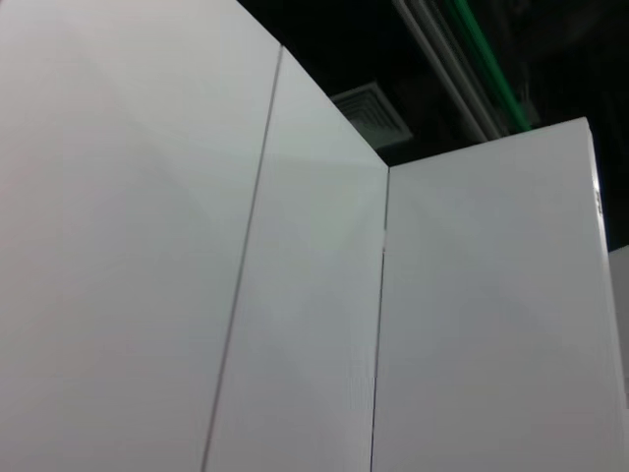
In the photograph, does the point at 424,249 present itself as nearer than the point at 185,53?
No

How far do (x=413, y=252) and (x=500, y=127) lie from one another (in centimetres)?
204.8

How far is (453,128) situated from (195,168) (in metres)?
2.579

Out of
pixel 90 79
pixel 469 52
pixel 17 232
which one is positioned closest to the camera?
pixel 17 232

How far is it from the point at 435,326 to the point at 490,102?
6.822 ft

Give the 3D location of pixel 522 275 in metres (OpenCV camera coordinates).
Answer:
(0.360, 0.062, 1.011)

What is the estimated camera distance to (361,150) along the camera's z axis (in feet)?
3.902

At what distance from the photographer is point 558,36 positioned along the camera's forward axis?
9.299 ft

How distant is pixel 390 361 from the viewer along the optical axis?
1.046 metres

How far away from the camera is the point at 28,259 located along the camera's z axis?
584 millimetres

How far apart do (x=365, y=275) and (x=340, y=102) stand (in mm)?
2148

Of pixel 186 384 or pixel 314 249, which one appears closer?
pixel 186 384

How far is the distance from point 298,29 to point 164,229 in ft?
7.059

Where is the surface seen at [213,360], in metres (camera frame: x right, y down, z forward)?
(-0.117, 0.151, 0.745)

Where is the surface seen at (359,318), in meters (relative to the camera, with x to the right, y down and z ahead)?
(0.089, 0.138, 1.042)

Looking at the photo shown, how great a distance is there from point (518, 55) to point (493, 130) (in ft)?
1.231

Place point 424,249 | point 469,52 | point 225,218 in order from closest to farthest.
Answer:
point 225,218 < point 424,249 < point 469,52

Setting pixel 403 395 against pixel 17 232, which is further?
pixel 403 395

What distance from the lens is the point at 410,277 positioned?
1.113m

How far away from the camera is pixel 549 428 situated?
2.867ft

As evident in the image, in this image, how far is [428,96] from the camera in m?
2.968

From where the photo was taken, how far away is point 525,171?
1.112 m

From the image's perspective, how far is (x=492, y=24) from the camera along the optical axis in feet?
8.741
